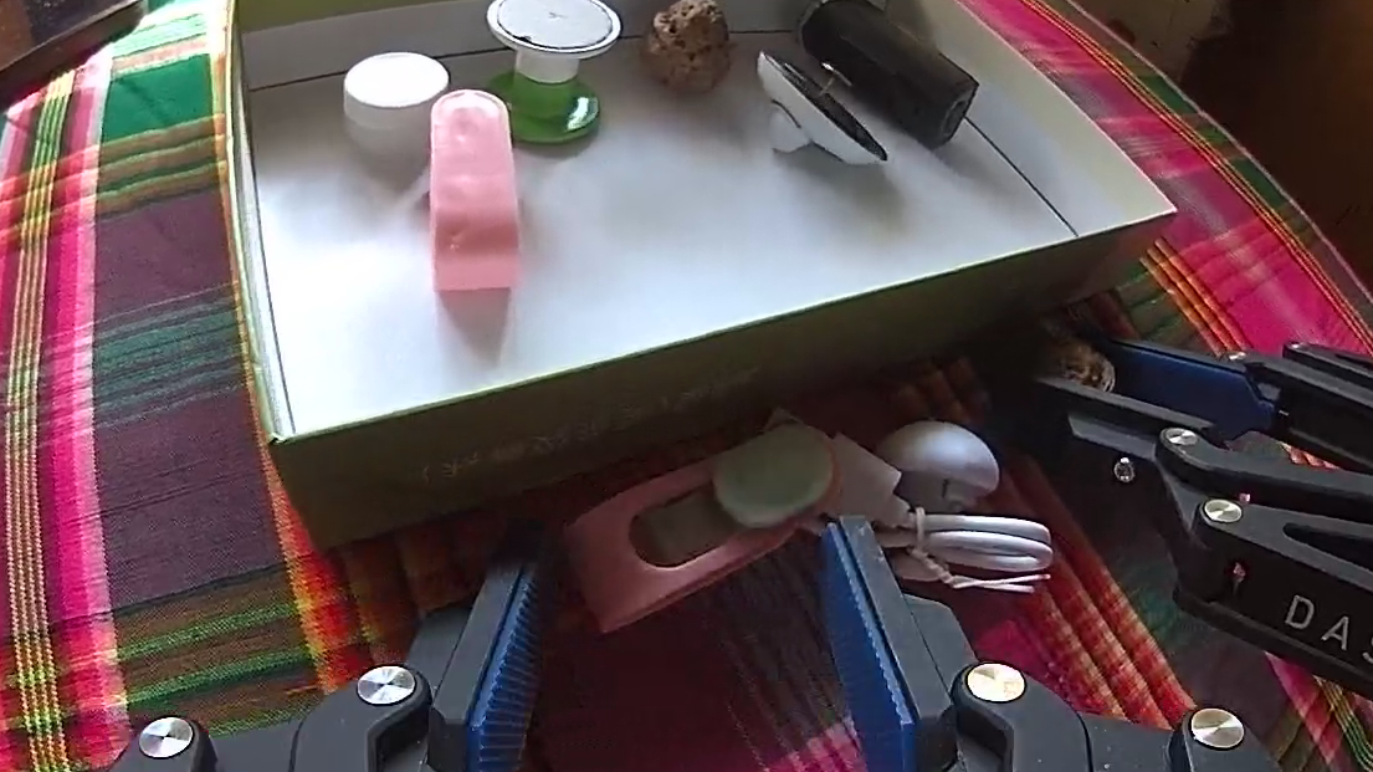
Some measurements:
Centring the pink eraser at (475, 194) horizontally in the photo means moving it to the right.
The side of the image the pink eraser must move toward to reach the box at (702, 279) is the right.
